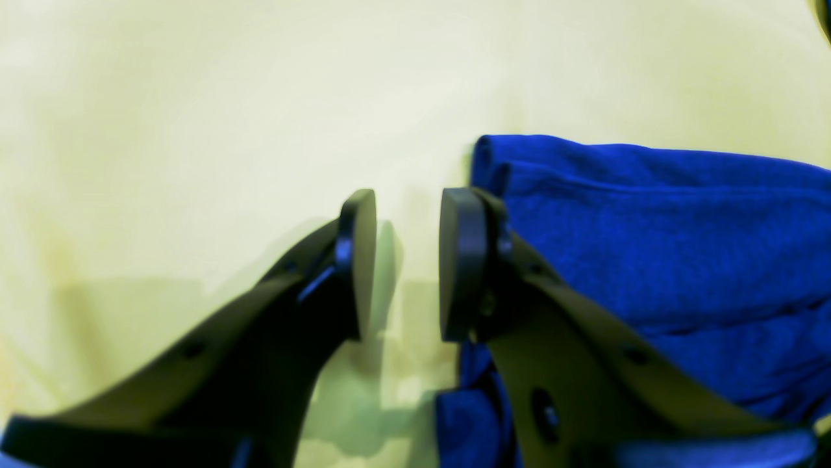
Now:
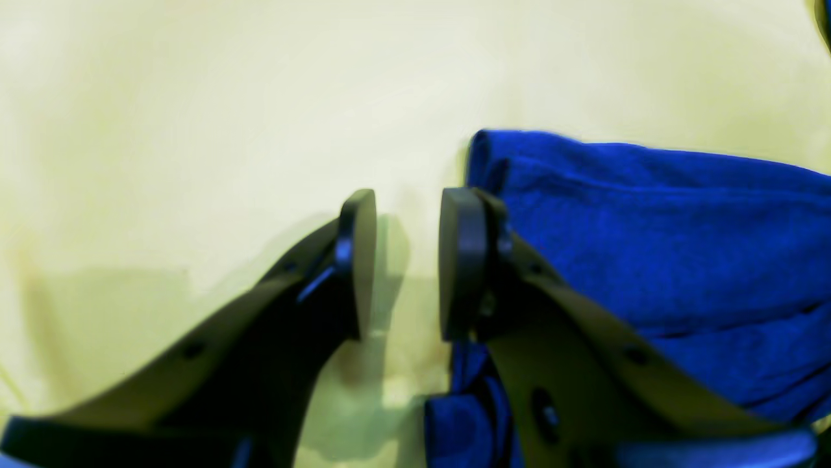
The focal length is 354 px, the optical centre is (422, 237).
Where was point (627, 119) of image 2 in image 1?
[628, 121]
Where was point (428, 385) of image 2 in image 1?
[438, 381]
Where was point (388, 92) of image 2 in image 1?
[393, 101]
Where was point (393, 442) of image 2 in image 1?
[405, 437]
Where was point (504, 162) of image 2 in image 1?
[505, 167]
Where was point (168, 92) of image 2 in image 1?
[187, 107]
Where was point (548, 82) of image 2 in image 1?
[548, 87]
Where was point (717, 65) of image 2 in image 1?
[718, 65]
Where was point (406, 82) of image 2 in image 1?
[411, 91]
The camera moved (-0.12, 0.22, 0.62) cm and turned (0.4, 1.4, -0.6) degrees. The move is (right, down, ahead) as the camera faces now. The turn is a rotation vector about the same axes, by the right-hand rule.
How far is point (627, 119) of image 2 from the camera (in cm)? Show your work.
In image 1: (628, 121)
Lens distortion: small
Corrected for the turn = (628, 121) rotated by (-0.4, -1.4, 0.6) degrees = (617, 127)
Disparity in x = 617 - 627 = -10 px
Pixels from centre = 617 - 422 = 195 px
Depth = (focal length × move right - pixels from centre × move ahead) / disparity = (354 × (-0.12) - 195 × 0.62) / (-10) = (-42.48 - 120.9) / (-10) = -163.38 / (-10) = 16.3 cm
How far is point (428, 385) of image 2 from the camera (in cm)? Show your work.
In image 1: (438, 381)
Lens distortion: small
Corrected for the turn = (438, 381) rotated by (-0.4, -1.4, 0.6) degrees = (428, 384)
Disparity in y = 384 - 385 = -1 px, too small to triangulate
Depth by eye ≈ 14.9 cm
